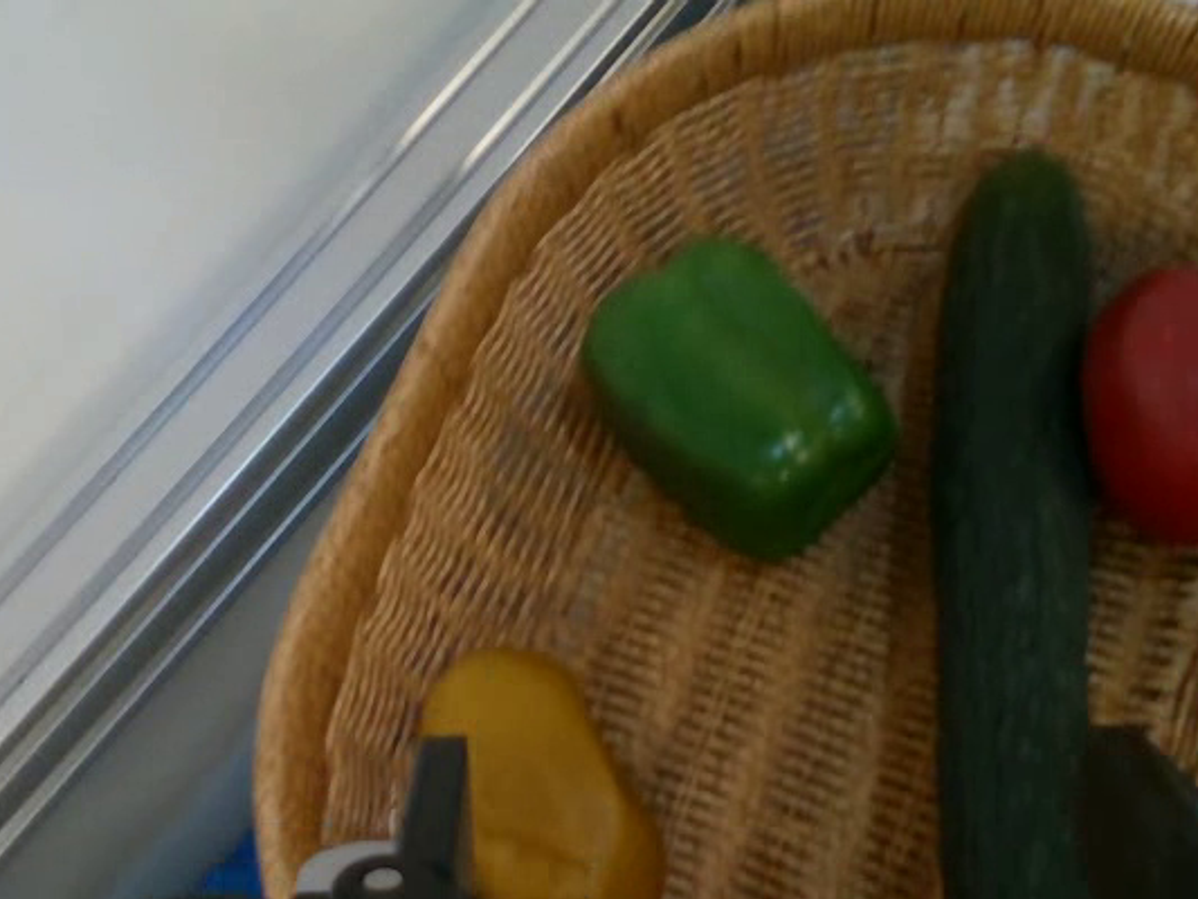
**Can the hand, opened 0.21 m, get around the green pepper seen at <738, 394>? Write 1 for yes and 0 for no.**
1

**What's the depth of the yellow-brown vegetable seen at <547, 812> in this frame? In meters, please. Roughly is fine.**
0.33 m

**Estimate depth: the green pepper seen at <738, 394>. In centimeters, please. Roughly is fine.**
36 cm

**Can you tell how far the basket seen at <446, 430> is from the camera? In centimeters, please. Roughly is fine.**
39 cm

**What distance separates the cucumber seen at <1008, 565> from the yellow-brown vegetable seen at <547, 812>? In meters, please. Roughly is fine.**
0.13 m

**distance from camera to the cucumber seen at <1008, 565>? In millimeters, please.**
339 mm

